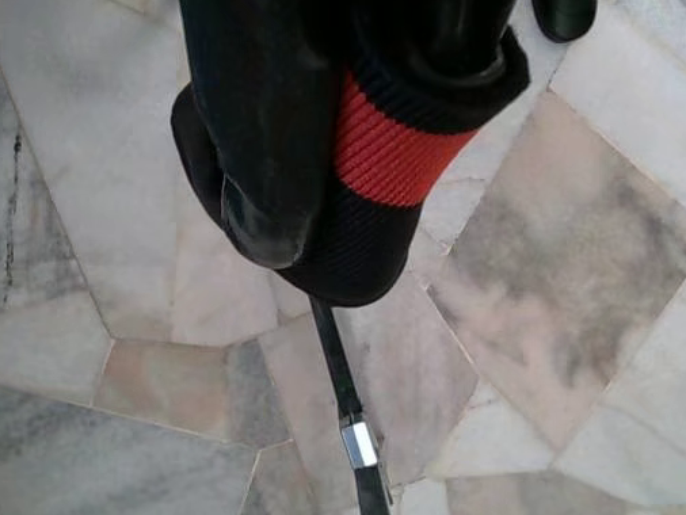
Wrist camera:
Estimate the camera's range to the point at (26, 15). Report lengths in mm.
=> around 596 mm
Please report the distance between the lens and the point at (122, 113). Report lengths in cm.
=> around 63.1 cm
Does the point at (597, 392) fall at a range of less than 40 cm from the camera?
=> no
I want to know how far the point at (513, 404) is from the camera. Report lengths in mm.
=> around 768 mm
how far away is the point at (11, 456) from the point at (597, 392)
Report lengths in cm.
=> around 83.4 cm
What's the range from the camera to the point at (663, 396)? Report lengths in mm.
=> around 783 mm
